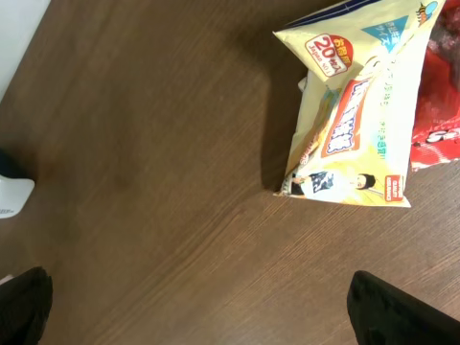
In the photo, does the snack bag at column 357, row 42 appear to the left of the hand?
No
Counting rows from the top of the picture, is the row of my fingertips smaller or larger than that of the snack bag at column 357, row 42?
Larger
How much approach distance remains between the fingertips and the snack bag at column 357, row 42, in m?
0.190 m
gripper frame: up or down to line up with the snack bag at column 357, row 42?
Up
